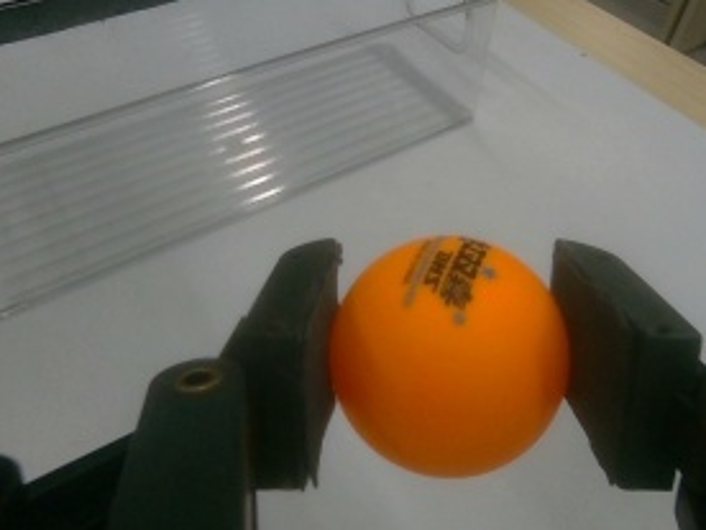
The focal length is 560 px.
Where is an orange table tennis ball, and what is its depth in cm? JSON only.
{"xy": [446, 344], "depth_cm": 6.9}
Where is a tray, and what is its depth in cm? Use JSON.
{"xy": [101, 113], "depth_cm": 18.4}
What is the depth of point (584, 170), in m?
0.290
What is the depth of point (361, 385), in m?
0.074
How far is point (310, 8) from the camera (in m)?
0.311
